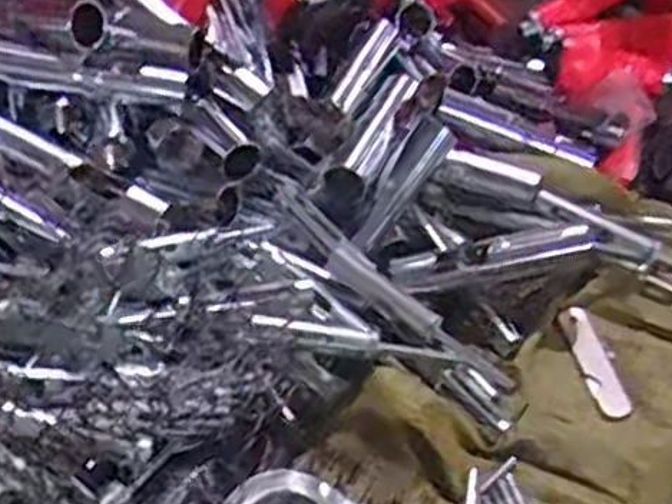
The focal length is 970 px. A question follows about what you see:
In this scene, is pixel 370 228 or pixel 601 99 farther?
pixel 601 99

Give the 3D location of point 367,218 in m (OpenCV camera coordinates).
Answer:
(0.020, -0.022, 0.622)

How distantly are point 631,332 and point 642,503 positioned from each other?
0.405 ft

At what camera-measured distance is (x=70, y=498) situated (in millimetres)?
472

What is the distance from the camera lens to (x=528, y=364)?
57.2 centimetres

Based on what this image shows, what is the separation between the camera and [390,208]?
624mm

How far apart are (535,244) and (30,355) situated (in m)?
0.299

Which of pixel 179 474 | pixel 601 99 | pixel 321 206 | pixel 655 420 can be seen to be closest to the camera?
pixel 179 474

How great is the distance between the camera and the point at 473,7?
0.852 m

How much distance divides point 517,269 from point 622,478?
0.466 ft

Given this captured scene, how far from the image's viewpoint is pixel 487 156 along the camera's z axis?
67.4 centimetres

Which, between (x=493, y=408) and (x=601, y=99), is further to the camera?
(x=601, y=99)

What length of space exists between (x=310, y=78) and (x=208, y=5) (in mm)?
93

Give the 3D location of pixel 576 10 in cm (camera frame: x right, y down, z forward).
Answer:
(21.1, -21.1, 84.5)

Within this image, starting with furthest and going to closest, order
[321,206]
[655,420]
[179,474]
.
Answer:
[321,206] > [655,420] > [179,474]

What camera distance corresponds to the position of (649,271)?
25.26 inches

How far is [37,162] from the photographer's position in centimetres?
57.9

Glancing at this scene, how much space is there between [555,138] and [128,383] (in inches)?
14.48

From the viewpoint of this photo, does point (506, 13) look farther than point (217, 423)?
Yes

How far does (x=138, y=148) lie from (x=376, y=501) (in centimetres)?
25.8

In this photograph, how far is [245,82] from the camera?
0.644 metres

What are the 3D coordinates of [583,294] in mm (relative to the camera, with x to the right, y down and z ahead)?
(162, 28, 626)

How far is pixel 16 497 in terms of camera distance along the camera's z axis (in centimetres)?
46.7
